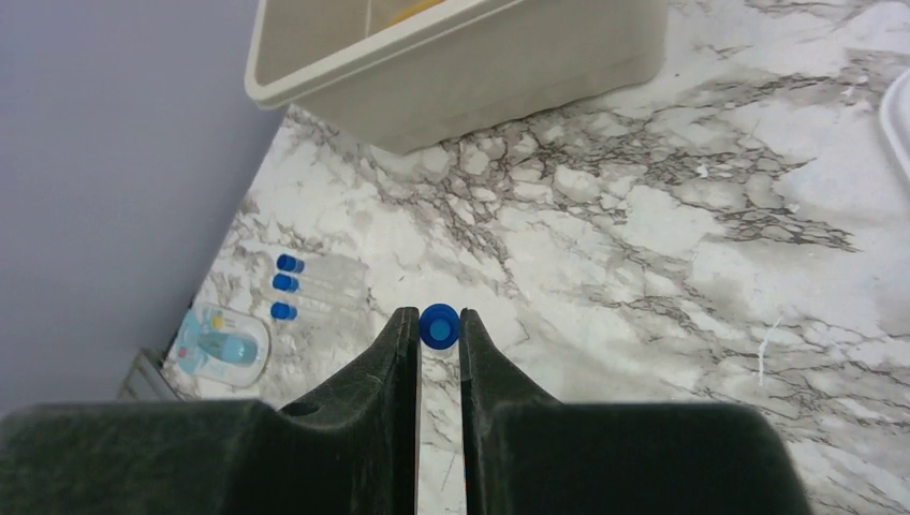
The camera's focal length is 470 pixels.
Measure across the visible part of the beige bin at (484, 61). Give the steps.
Real span ≈ 28.7 cm
Edges: (246, 76), (651, 76)
Apparent span = 651 - 246 = 405 px
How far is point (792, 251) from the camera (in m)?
0.262
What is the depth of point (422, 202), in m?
0.413
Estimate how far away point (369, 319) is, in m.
0.409
